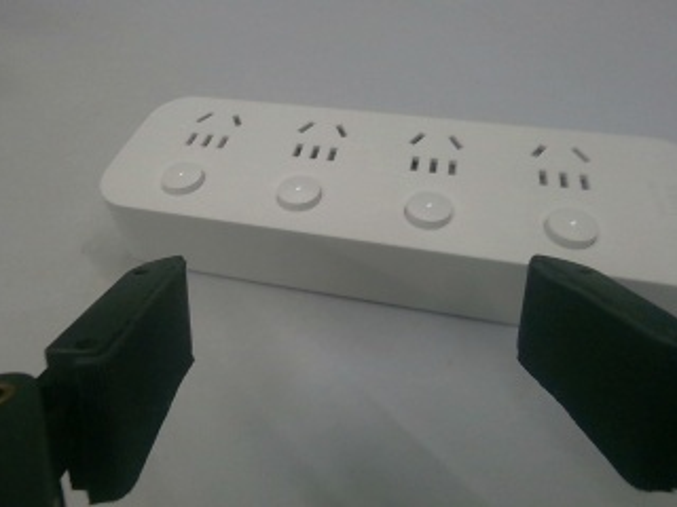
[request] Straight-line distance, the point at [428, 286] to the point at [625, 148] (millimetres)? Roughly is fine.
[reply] 86 millimeters
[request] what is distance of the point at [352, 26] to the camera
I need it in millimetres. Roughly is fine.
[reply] 298 millimeters
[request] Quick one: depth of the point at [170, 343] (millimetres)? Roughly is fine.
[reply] 82 millimeters
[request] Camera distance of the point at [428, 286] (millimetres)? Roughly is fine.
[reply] 148 millimeters
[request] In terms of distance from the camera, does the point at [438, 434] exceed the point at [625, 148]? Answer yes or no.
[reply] No
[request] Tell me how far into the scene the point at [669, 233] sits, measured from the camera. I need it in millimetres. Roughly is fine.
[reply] 140 millimeters
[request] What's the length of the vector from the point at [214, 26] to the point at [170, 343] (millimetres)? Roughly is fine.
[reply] 281 millimeters
